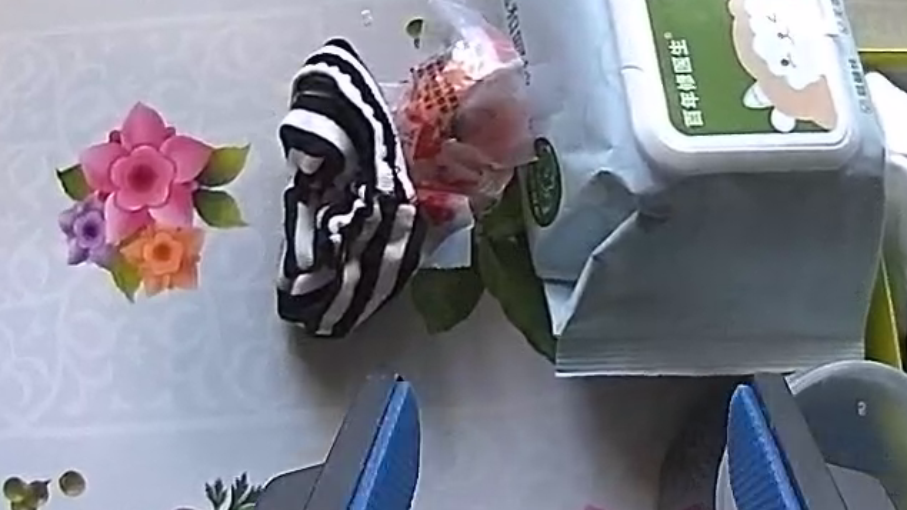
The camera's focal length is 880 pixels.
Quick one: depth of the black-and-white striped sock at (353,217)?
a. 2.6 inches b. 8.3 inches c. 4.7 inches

b

